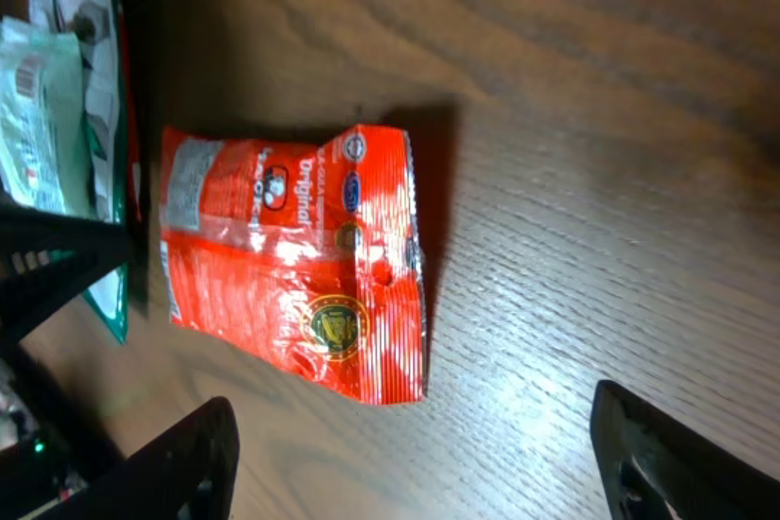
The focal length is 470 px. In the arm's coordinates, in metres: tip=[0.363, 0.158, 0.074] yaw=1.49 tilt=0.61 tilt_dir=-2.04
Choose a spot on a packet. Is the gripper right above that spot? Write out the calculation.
Packet: pixel (289, 246)
Spot straight below the gripper: (536, 315)
Gap right in the picture ~ -0.090 m
Gap up in the picture ~ 0.020 m
Picture right, in the arm's axes = (cos(yaw), sin(yaw)) = (cos(1.49), sin(1.49)) = (0.081, 0.997)
Picture up, in the arm's axes = (-sin(yaw), cos(yaw)) = (-0.997, 0.081)
Move = gap right * picture right + gap up * picture up = -0.090 * (0.081, 0.997) + 0.020 * (-0.997, 0.081) = (-0.027, -0.088) m
Target = tip + move = (0.363, 0.158) + (-0.027, -0.088) = (0.336, 0.070) m
Distance to move = sqrt((-0.027)**2 + (-0.088)**2) = 0.092 m
Lined up (within 0.02 m)? 0.092 >= 0.02, so no
